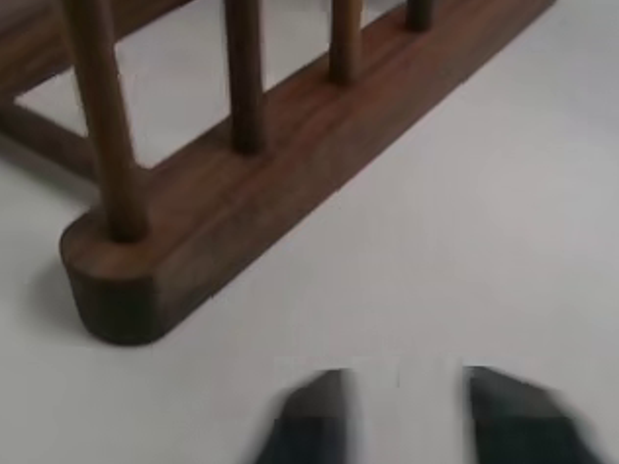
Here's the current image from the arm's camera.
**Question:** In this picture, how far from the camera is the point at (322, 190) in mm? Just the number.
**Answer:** 200

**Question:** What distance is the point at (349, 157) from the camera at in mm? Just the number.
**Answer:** 207

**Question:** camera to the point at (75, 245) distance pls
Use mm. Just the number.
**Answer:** 163

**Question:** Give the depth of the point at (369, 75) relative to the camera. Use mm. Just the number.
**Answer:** 215

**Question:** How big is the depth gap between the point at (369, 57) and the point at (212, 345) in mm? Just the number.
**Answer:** 57

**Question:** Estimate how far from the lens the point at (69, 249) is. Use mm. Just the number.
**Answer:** 162

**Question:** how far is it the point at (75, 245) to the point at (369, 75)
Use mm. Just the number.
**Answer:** 95

